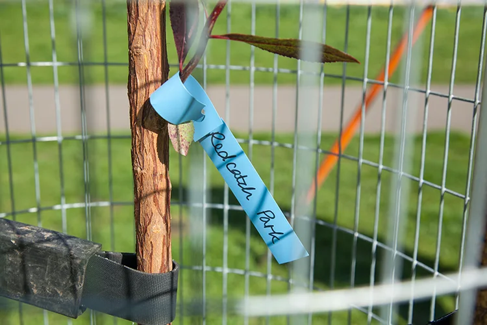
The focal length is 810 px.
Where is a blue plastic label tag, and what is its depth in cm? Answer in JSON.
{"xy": [229, 163], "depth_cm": 53.4}
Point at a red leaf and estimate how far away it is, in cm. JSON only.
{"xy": [290, 47], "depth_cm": 49.6}
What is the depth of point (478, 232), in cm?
41.2
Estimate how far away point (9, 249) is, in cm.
55.1
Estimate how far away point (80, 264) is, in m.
0.533
